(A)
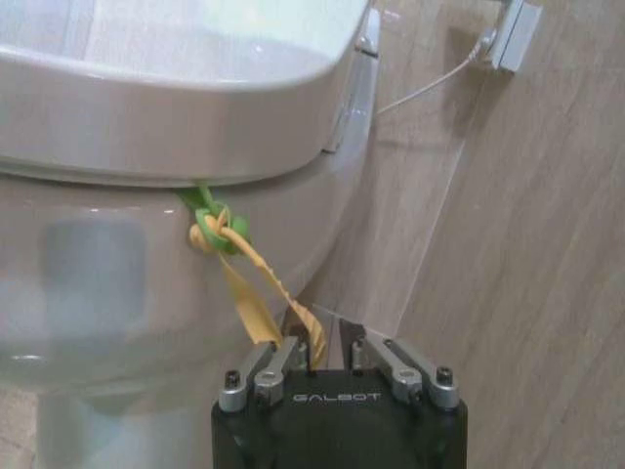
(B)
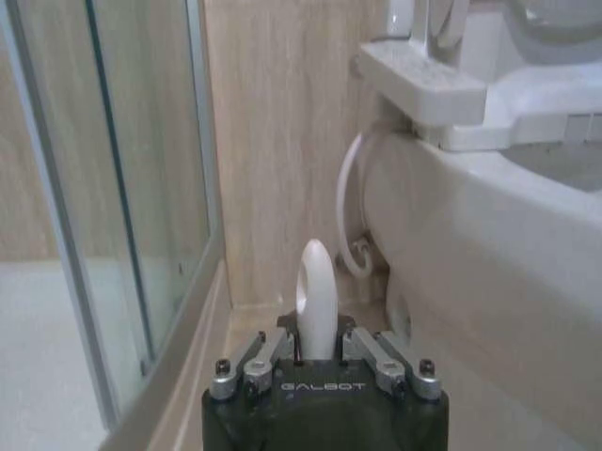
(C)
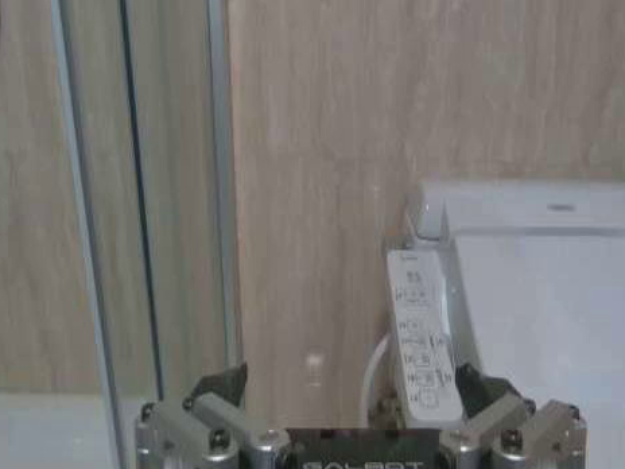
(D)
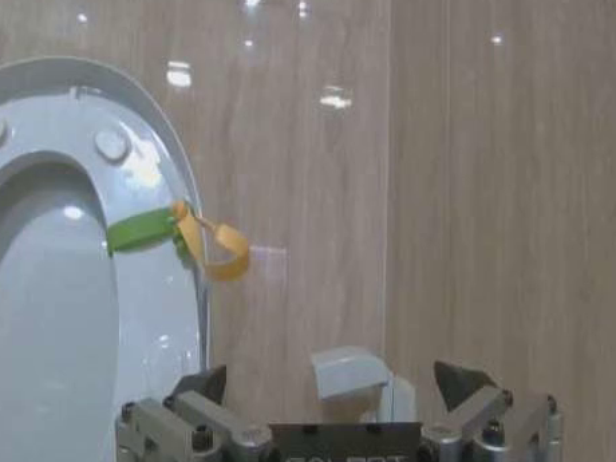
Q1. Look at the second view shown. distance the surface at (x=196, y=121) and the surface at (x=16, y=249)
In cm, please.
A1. 52.4cm

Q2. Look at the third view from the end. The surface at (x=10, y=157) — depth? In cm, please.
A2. 69.0cm

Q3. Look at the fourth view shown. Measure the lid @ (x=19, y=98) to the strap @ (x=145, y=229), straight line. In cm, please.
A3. 22.1cm

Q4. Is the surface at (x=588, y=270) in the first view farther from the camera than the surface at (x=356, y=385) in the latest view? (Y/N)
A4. N

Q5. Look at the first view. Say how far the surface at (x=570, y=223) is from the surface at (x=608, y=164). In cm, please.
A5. 4.9cm

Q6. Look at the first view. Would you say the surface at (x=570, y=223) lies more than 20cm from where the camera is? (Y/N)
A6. Y

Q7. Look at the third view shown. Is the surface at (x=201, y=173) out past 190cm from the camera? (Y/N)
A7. N

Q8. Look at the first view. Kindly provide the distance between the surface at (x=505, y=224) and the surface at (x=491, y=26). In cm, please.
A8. 36.0cm

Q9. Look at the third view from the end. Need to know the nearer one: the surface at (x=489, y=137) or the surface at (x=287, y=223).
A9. The surface at (x=489, y=137)

